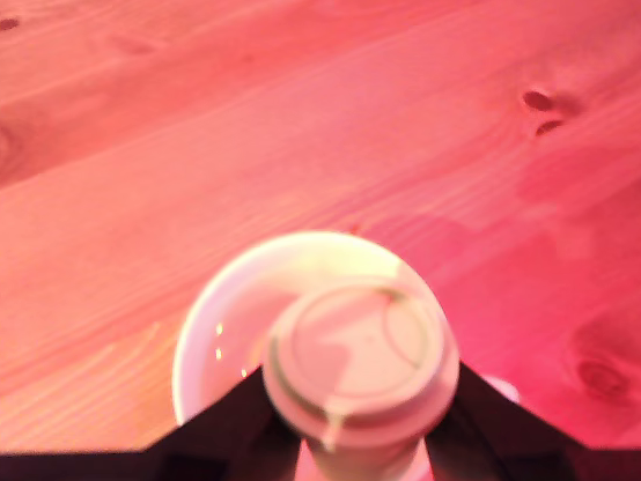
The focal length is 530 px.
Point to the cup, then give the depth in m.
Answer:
(213, 320), 0.162 m

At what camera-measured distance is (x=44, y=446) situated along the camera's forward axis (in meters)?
0.213

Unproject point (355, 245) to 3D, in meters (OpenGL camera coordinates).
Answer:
(0.011, -0.002, -0.168)

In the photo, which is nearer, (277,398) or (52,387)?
(277,398)

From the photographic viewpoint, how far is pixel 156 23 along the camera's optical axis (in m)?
0.295

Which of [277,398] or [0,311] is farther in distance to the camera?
[0,311]

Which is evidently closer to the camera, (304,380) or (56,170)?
(304,380)

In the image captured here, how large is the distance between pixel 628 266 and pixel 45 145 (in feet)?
0.958

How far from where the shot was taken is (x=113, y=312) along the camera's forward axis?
23.4 centimetres

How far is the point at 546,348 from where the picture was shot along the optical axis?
0.781 feet

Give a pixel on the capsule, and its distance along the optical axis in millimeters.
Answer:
(358, 363), 90 millimeters

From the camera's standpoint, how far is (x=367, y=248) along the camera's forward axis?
0.550 ft

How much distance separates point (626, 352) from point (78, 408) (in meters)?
0.239

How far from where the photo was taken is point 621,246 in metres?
0.259

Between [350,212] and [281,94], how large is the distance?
78 mm

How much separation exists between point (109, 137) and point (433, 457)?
8.85 inches

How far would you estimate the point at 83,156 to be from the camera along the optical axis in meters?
0.262

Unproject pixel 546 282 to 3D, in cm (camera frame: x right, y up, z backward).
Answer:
(10.8, -2.0, -25.0)

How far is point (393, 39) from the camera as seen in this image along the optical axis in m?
0.300
